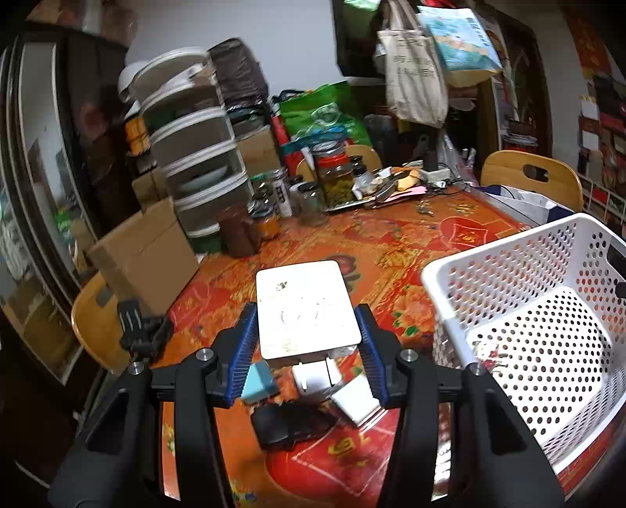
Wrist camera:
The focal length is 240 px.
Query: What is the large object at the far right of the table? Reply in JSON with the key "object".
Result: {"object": "white perforated plastic basket"}
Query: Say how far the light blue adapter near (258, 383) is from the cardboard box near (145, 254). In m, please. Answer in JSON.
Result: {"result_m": 0.367}
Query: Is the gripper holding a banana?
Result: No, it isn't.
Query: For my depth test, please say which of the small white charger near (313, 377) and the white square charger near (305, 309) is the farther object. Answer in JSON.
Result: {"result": "small white charger"}
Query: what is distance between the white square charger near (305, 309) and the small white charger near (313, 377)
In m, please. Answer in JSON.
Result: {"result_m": 0.168}
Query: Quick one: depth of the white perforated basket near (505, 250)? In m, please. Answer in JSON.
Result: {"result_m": 0.191}
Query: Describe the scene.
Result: A black gripper with blue pads reaches over a table with an orange-red patterned cover, where a white box-like device and several adapters lie. Jars, stacked containers and assorted clutter fill the far side of the table, with bags hanging behind. Wooden chairs stand around the table in a cluttered room.
